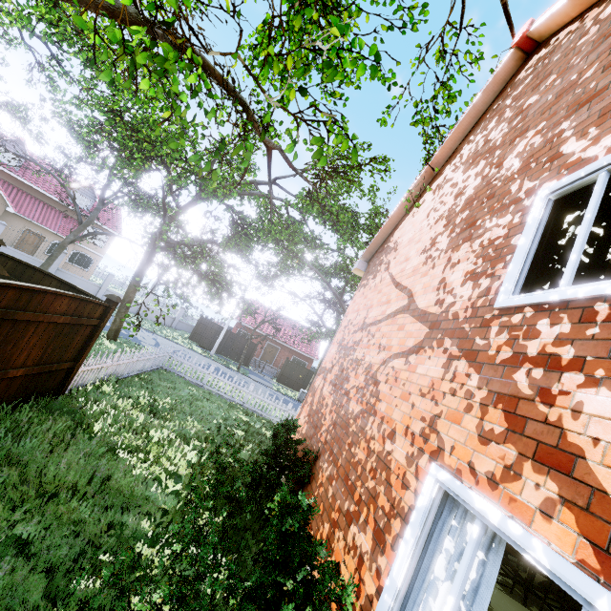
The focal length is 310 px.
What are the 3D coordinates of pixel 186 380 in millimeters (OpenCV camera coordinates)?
(-5483, 3457, 14094)

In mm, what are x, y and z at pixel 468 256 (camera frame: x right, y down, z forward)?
(2165, -654, 4062)

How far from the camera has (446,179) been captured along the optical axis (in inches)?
254

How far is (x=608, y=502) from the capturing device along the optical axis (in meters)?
1.55

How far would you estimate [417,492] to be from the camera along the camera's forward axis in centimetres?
285

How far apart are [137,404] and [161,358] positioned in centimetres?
548

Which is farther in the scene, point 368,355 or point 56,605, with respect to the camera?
point 368,355

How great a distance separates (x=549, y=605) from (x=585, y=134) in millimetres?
8879

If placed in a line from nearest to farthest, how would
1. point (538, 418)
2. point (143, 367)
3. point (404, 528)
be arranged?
point (538, 418) → point (404, 528) → point (143, 367)

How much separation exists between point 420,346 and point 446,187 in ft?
12.7

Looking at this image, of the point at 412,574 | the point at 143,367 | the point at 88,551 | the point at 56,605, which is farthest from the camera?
the point at 143,367

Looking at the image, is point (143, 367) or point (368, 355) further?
point (143, 367)

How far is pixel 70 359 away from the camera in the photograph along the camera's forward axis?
651 centimetres

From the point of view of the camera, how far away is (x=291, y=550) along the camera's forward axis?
110 inches

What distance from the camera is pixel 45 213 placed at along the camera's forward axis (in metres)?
29.1

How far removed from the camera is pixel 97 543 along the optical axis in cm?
370

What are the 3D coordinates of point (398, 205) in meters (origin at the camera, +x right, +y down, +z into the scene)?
(2.50, -2.68, 8.22)

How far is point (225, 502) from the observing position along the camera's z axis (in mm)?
5898

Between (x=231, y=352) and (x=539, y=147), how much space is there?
27962mm

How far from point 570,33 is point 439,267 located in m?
3.73

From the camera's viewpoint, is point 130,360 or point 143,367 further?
point 143,367

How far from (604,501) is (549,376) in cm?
81

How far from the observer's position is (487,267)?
3.53m
